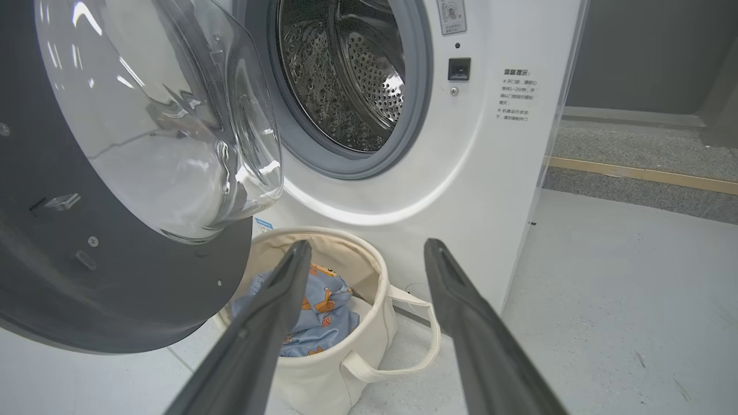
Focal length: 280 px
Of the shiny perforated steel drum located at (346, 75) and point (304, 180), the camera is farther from the shiny perforated steel drum located at (346, 75).
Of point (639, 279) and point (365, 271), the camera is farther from point (639, 279).
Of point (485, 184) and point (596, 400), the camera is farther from point (596, 400).
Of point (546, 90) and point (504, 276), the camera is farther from point (504, 276).
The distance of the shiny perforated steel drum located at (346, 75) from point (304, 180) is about 0.352 m.
